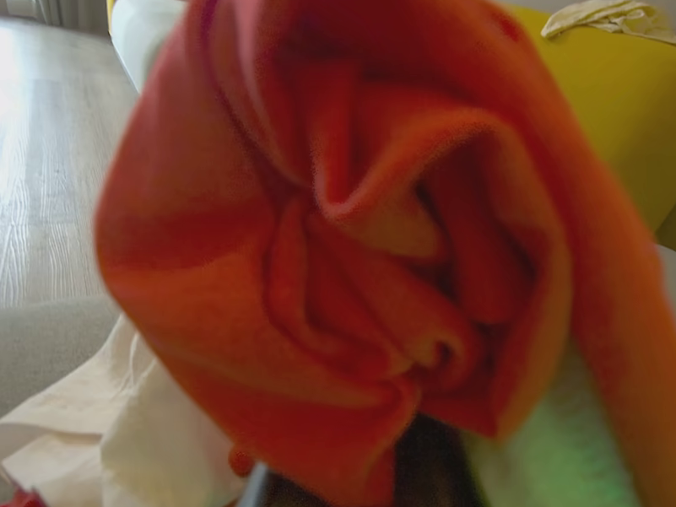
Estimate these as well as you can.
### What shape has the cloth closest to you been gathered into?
It is bunched into a rounded, swirling shape, a bit like a rose.

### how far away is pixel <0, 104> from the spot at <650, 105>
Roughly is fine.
approx 188 centimeters

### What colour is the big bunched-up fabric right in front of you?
It is orange-red.

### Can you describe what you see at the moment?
A crumpled orange-red cloth fills most of my view, with off-white fabric at the lower left, something pale green at the lower right, a yellow surface behind it and a light wood-look floor at the upper left.

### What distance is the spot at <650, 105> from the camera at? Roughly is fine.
Looks like 71 centimeters.

